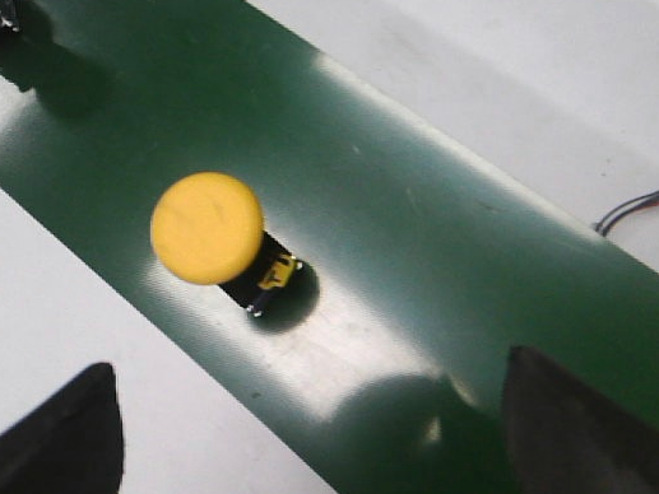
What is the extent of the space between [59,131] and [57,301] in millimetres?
105

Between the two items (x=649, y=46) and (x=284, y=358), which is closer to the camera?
(x=284, y=358)

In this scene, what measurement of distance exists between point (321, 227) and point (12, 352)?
204 millimetres

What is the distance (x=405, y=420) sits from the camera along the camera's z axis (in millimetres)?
255

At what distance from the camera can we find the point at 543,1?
0.36 meters

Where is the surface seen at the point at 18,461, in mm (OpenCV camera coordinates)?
(-39, 27, 79)

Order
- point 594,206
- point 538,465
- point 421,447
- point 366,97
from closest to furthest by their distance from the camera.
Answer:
point 538,465 < point 421,447 < point 366,97 < point 594,206

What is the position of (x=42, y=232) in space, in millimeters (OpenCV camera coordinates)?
(-170, -9, 367)

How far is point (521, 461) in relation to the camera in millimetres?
108

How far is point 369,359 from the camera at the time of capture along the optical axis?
262 millimetres

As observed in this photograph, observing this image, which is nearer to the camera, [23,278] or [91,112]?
[91,112]

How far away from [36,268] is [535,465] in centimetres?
33.1

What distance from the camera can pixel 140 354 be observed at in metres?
0.35

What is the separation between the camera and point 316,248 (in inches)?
10.83

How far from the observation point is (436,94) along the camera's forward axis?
1.172ft

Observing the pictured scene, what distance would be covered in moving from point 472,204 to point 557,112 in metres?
0.11

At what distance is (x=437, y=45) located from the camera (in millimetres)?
365

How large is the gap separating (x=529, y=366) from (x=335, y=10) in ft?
1.04

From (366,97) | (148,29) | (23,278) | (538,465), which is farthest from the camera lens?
(23,278)

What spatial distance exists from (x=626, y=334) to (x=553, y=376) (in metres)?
0.17

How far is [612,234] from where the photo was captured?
328mm

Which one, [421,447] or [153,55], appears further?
[153,55]

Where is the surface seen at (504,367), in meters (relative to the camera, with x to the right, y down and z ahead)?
(0.069, 0.048, 0.254)
